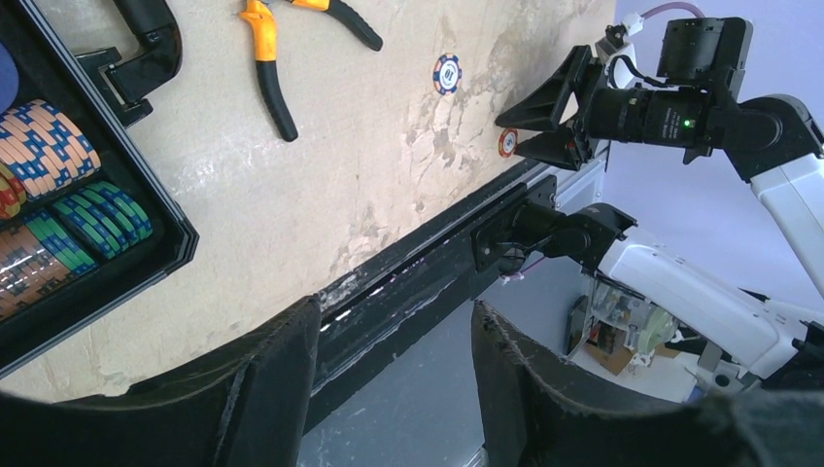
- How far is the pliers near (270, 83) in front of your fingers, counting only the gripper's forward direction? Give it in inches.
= 7.6
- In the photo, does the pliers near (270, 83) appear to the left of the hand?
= yes
